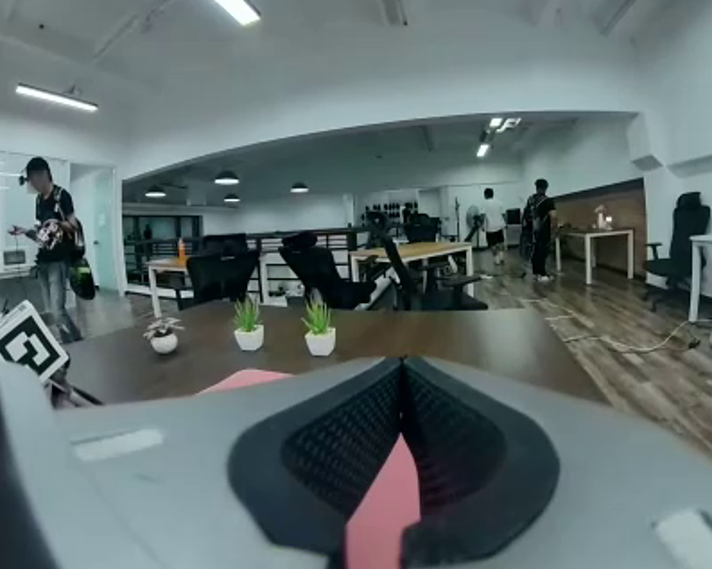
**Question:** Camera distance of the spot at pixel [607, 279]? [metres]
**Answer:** approx. 2.78 m

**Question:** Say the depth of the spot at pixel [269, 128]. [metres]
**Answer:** approx. 2.86 m

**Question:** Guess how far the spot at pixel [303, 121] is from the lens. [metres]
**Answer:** approx. 2.71 m

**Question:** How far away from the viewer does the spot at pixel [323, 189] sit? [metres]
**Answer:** approx. 4.71 m

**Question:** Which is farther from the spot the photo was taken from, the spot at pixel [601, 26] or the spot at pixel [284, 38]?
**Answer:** the spot at pixel [284, 38]

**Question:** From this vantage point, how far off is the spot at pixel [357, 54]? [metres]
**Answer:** approx. 2.31 m

